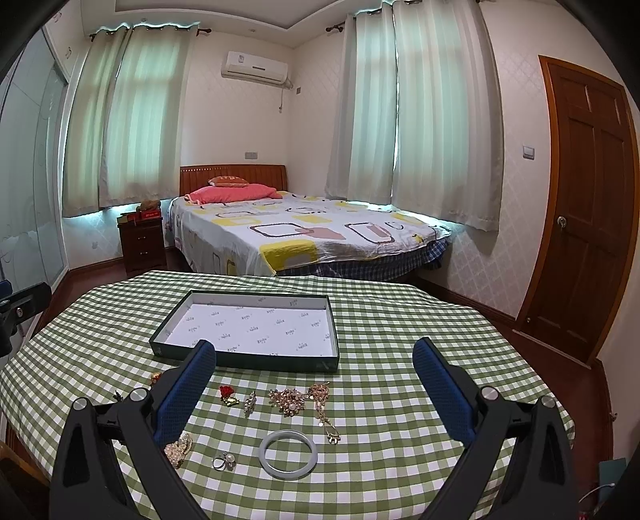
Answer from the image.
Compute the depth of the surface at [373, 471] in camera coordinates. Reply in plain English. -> 0.21 metres from the camera.
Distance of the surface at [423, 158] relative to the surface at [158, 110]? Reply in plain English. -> 2.51 metres
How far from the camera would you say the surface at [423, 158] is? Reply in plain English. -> The depth is 1.52 metres.
